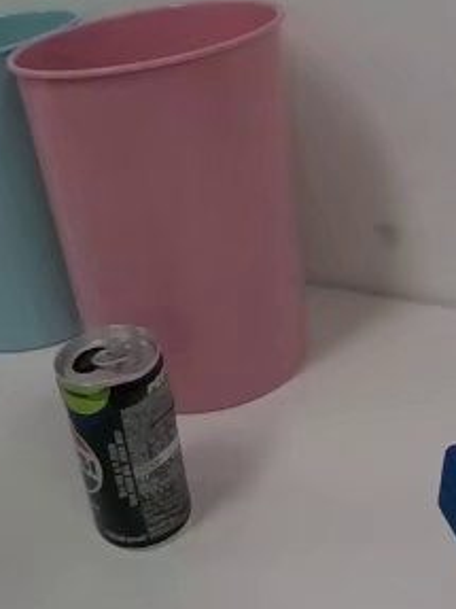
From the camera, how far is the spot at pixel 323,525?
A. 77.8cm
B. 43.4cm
B
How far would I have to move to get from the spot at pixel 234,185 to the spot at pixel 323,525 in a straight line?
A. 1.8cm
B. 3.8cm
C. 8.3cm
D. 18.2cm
D
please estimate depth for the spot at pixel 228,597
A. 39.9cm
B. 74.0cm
A
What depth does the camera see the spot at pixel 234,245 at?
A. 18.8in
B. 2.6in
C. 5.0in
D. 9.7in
A
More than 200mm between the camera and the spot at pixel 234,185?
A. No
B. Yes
B
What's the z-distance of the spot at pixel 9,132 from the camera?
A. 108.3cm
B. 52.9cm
B
